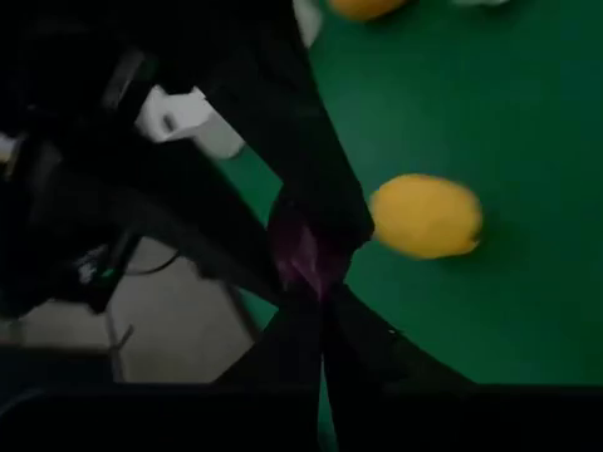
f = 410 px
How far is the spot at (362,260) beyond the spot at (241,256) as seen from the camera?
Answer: 186 millimeters
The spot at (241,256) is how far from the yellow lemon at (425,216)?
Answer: 142 millimeters
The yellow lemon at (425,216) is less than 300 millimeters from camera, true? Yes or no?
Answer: yes
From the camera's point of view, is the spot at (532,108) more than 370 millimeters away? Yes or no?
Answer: no
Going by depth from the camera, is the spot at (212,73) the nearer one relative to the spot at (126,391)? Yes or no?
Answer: no
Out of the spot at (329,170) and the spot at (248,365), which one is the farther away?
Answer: the spot at (329,170)
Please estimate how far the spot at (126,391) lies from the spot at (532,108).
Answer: 274 millimeters
